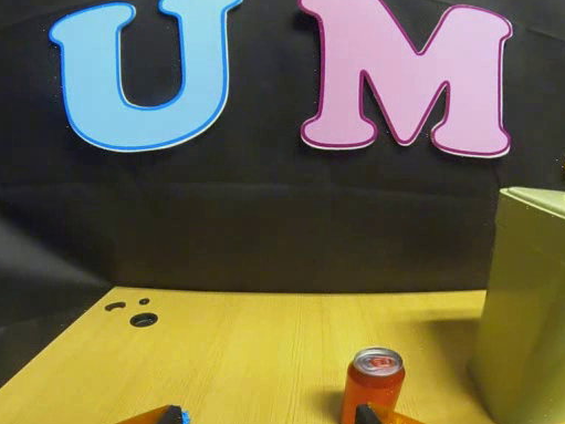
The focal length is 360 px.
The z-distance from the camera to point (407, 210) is 58.7 cm.
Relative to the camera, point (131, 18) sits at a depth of 46.3 cm.
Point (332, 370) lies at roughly 45.6 cm from the camera.
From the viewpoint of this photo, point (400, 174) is 56.0 cm away.
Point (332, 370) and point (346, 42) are 54.9 cm apart.
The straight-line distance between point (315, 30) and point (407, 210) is 36.8 cm.
